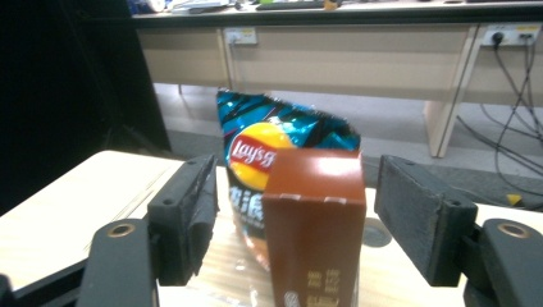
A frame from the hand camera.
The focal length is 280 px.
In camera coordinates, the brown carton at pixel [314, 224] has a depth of 14.4 cm.
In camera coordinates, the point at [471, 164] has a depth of 142.7 cm.
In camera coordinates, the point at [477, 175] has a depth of 135.5 cm.
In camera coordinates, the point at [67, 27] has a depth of 111.5 cm.
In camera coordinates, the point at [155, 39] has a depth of 160.8 cm.
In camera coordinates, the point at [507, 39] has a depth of 108.6 cm.
